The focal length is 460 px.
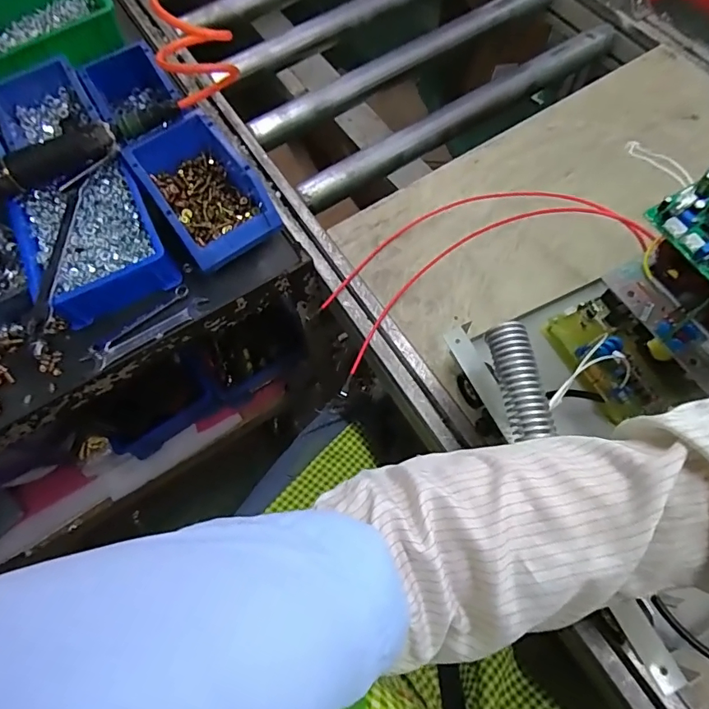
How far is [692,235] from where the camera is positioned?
0.305 m

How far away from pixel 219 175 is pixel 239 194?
4.0 cm

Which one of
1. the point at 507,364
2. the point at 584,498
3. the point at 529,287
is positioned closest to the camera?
the point at 584,498

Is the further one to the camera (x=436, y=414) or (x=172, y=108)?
(x=172, y=108)

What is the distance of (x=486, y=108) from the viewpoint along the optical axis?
70.8cm

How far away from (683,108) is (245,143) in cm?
61.4

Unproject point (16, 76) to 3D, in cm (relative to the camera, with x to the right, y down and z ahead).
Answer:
(-45.3, -37.2, 62.1)

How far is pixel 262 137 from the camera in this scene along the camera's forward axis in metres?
0.700

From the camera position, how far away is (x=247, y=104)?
1077 mm

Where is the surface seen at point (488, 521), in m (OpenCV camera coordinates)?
(0.066, 0.083, 0.230)

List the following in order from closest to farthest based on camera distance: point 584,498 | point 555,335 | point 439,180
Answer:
point 584,498 → point 555,335 → point 439,180

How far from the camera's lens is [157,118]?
1.821ft

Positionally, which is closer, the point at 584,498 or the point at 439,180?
the point at 584,498

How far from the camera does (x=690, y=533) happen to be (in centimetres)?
22.2

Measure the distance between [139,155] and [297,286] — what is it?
9.53 inches

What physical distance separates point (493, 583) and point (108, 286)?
0.486 meters

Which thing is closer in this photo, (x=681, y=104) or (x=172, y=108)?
(x=172, y=108)

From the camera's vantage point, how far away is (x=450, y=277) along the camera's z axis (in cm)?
56.8

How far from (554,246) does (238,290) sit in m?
0.391

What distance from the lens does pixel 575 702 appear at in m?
0.499

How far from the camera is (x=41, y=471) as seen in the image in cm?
81.7

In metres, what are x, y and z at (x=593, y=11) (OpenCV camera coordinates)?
(0.391, -0.563, 0.759)

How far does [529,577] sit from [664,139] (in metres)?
0.665
